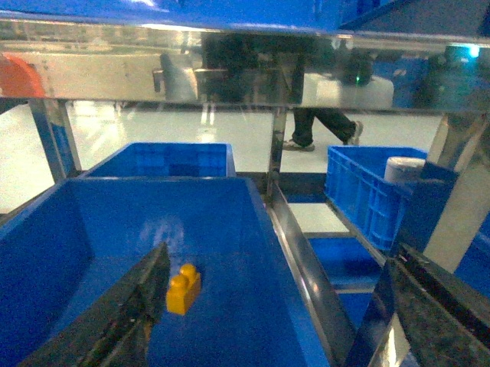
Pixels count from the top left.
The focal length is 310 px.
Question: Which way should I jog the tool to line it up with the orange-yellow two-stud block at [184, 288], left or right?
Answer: Left, no doubt.

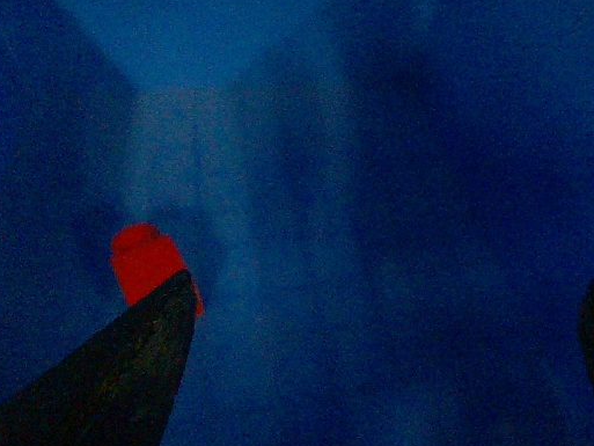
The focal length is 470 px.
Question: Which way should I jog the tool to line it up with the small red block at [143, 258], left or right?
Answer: Left, no doubt.

